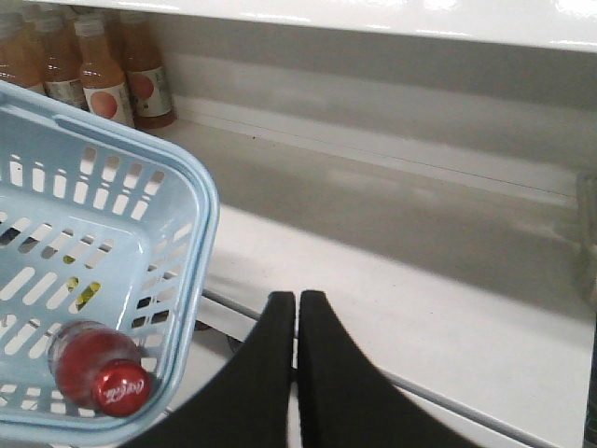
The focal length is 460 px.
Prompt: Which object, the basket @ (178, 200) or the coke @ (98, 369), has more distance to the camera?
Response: Looks like the basket.

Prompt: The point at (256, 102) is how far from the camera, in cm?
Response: The depth is 74.9 centimetres.

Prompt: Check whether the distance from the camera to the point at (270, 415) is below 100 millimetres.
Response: Yes.

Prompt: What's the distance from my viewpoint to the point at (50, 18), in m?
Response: The camera is 0.728 metres from the point at (50, 18).

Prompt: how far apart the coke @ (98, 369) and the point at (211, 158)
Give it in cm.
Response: It's about 46.7 centimetres.

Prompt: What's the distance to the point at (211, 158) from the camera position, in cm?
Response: The point at (211, 158) sits about 72.6 centimetres away.

